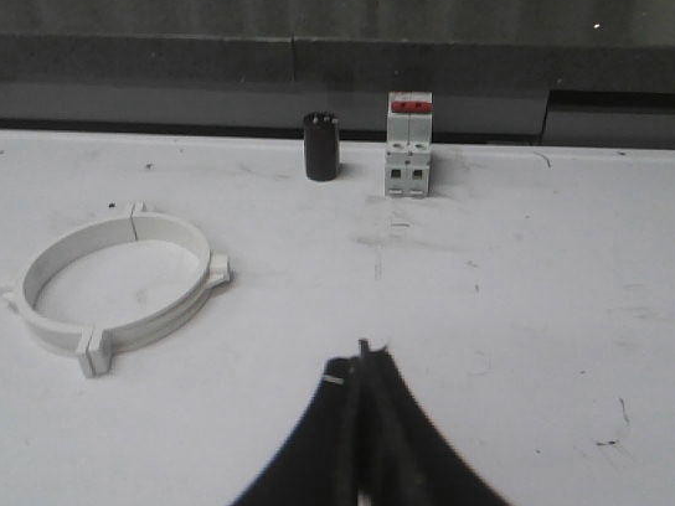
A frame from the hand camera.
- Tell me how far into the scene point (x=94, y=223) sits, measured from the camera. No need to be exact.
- 0.45 m
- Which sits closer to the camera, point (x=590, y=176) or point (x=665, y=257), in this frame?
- Point (x=665, y=257)
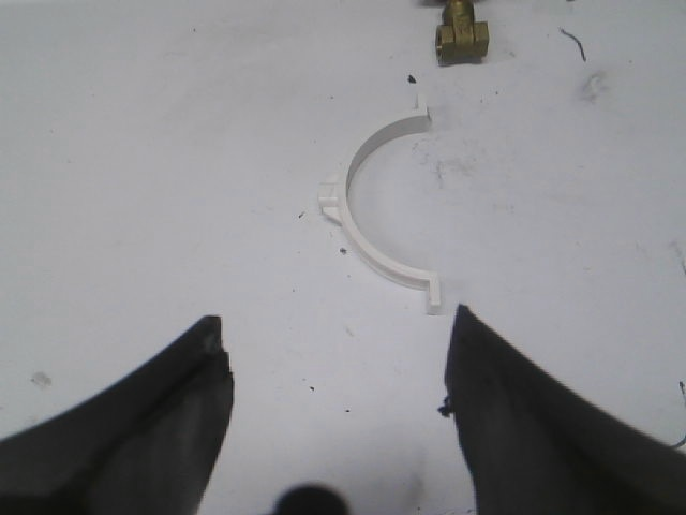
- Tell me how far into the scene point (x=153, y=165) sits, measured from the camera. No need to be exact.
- 0.36 m
